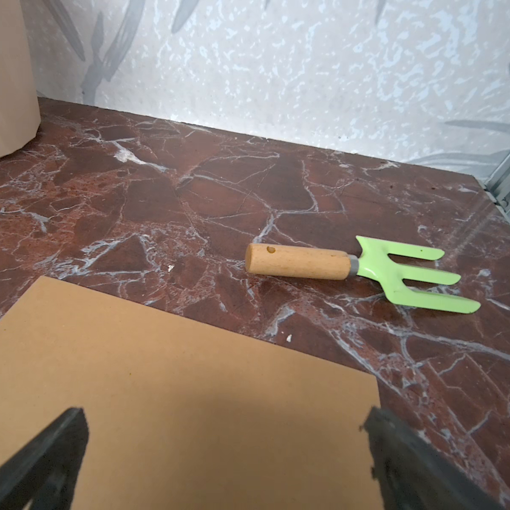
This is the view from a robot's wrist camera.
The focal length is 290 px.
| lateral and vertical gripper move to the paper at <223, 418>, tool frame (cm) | left by 0.1 and down by 5.9 |
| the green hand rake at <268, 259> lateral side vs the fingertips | right |
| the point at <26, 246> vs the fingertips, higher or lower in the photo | higher |
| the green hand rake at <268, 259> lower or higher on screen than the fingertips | higher |
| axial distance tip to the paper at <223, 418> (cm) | 4.3 |
